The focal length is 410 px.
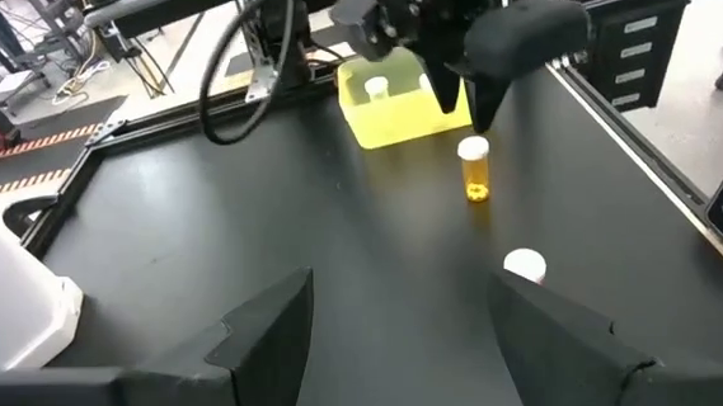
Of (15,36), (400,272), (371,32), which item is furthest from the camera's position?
(15,36)

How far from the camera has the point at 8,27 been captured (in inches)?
139.12

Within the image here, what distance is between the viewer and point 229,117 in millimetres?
668

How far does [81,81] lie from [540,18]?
4335 millimetres

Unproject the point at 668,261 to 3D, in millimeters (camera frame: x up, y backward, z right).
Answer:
(-45, -309, 236)

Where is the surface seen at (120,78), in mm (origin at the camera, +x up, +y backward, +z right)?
(1054, -3484, -2034)

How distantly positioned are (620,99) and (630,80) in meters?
0.034

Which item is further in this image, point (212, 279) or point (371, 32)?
point (212, 279)

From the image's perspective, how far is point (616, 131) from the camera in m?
0.426

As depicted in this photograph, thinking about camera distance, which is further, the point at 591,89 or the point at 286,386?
the point at 591,89

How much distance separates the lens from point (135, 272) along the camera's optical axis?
1.516 feet

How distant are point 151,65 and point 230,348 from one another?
130.6 centimetres

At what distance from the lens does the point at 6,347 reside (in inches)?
14.41

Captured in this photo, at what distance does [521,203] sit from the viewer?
390 mm

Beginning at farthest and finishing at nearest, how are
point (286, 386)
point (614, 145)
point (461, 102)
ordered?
point (461, 102) → point (614, 145) → point (286, 386)

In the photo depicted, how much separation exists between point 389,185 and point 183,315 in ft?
0.813

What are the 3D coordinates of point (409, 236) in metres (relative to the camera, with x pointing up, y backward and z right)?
(-0.033, -0.396, 0.047)

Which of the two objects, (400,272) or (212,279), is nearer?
(400,272)

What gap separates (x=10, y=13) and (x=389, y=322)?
4.778m

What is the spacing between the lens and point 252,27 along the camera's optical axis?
594mm

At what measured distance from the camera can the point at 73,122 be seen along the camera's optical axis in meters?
3.062

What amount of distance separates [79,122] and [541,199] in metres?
3.516

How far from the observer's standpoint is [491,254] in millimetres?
356
